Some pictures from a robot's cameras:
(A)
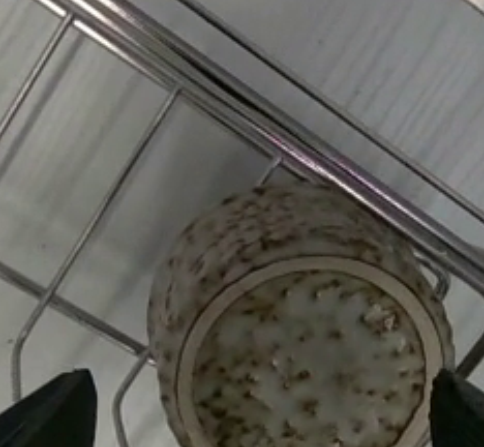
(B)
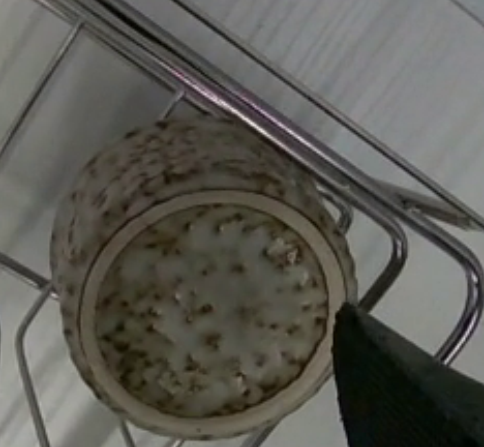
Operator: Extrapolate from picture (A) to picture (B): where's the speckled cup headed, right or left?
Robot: Left.
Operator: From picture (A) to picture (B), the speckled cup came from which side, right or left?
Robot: Right.
